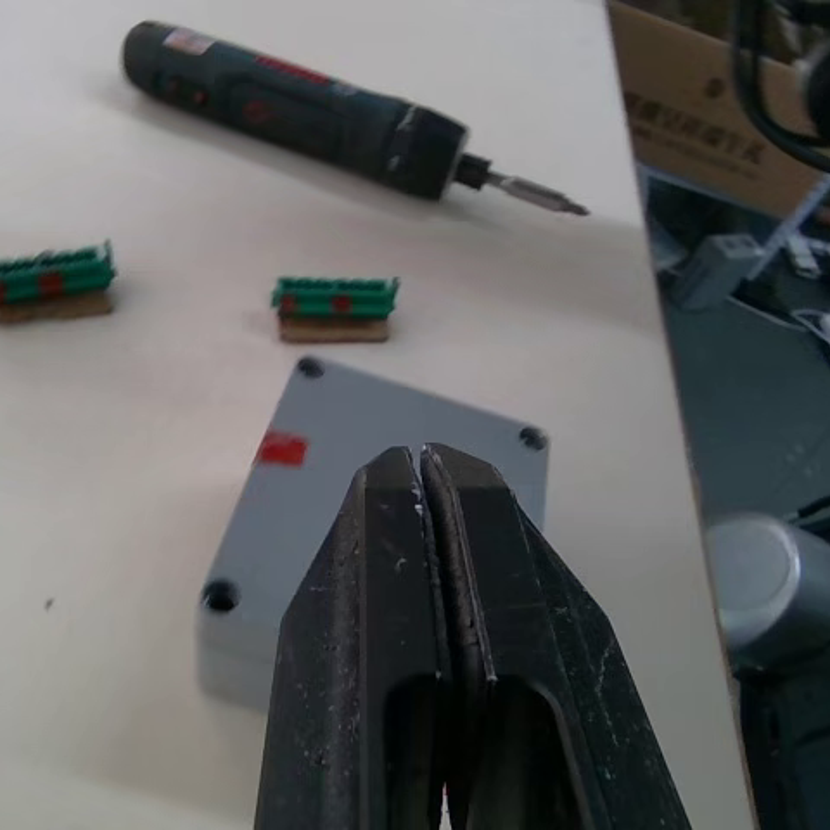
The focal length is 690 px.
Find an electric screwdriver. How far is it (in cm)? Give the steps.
Position in the image: (389, 139)
Edge pixels: (124, 41), (586, 214)
Size in the image = sqrt((586 - 124)^2 + (214 - 41)^2) = 493 px
Physical size: about 23.4 cm
Depth = focal length * physical size / size in the image = 690 * 23.4 / 493 = 32.8 cm
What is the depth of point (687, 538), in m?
0.245
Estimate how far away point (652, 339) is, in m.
0.309
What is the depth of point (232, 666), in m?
0.153
